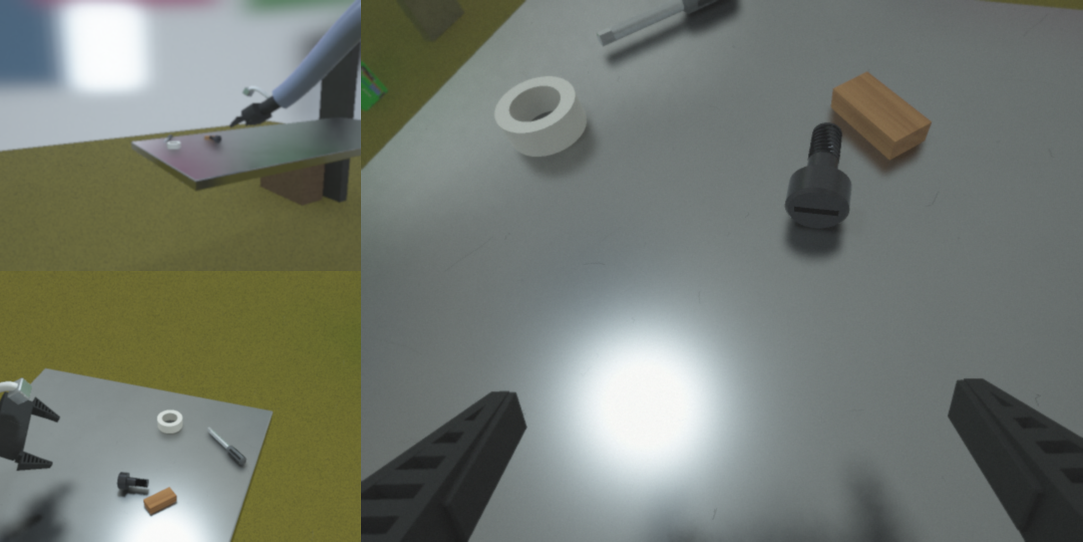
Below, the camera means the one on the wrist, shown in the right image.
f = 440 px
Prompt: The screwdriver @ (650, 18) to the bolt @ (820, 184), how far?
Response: Roughly 0.205 m.

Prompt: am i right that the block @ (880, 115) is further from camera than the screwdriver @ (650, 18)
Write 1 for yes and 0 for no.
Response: 0

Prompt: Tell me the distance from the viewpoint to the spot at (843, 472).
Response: Roughly 0.168 m.

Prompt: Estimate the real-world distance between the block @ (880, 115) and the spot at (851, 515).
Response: Roughly 0.193 m.

